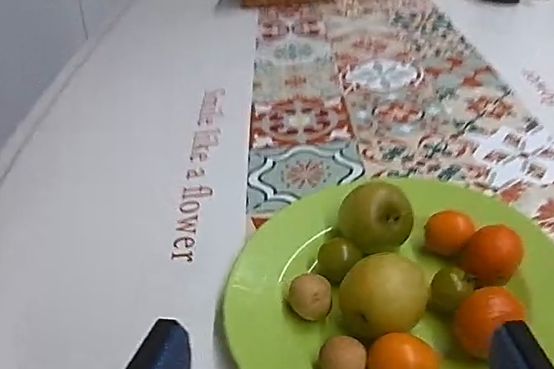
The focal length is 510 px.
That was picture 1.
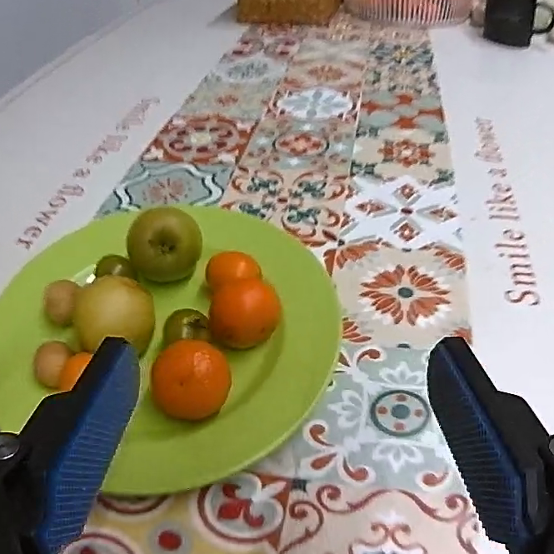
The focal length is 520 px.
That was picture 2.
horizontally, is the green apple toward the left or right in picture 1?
right
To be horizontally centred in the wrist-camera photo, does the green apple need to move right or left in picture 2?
right
